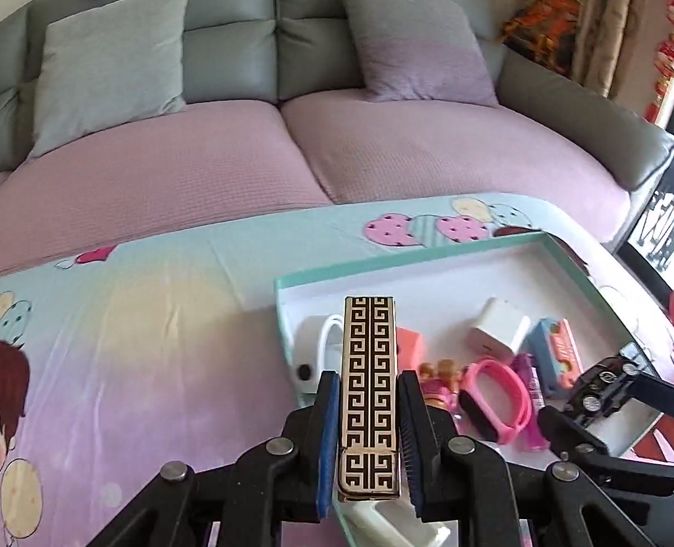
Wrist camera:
[request] Work out how far pixel [586, 411] is from the camera's viewpoint. (in centimetres)
[reply] About 13.3 cm from the camera.
[request] Estimate the camera's range to pixel [517, 456]. (in centimetres)
[reply] Close to 19.2 cm.
[request] What is the depth value of the car at [599, 384], in centimetres?
[reply] Depth: 14.4 cm.
[request] Estimate the camera's range to pixel [146, 229]. (in centimetres)
[reply] About 37.4 cm from the camera.
[request] How far does the camera sit from pixel [328, 63], in centimetres?
[reply] Somewhere near 78.7 cm.
[request] Camera-to-pixel [300, 265] range, in centimetres?
[reply] Approximately 32.0 cm.
[request] Can you tell if pixel [242, 131] is closer to the camera than pixel [479, 184]?
[reply] No.
